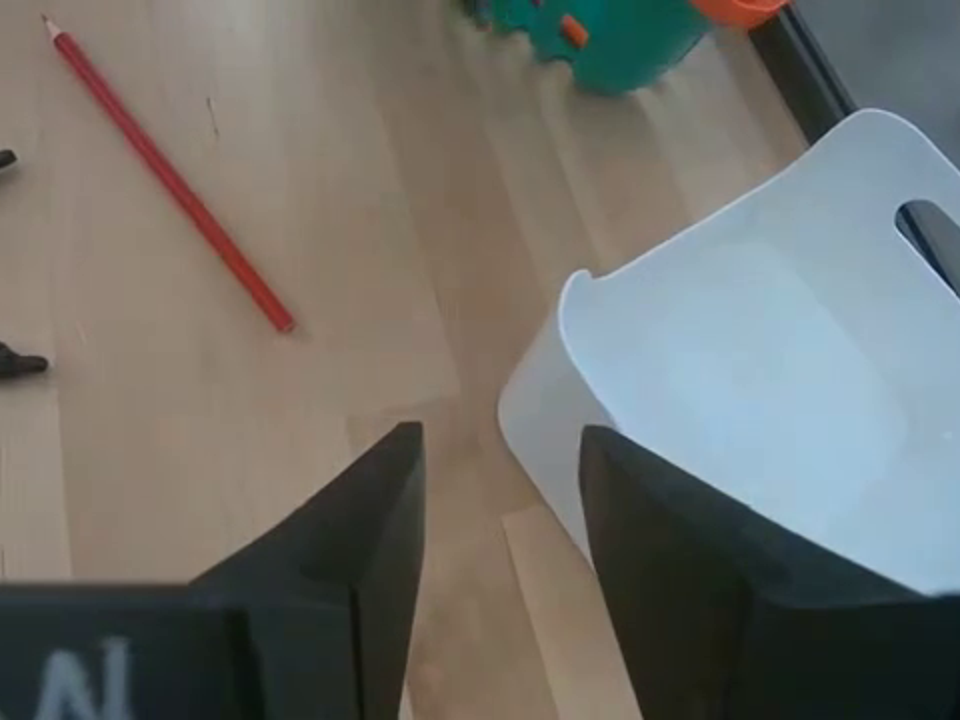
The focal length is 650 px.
Q1. For this frame, decide whether the end effector is aligned with the red pencil at (x=219, y=239) to within 4.9 cm.
A1. no

Q2. Tell me the sideways distance I'd have to cover to line up with the white bin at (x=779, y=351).
A2. Relative to the jaws, the side-to-side position of the white bin is 14.3 cm right.

Q3. I need the approach-axis distance from the fingertips to the white bin.
A3. Looking down the gripper's axis, the fingertips are behind the white bin by 18.3 cm.

Q4. How far does the arm still need to advance before the fingertips are even with the red pencil at (x=219, y=239)?
A4. Depth-wise, along the approach, the red pencil at (x=219, y=239) lies in front of the fingers by 15.4 cm.

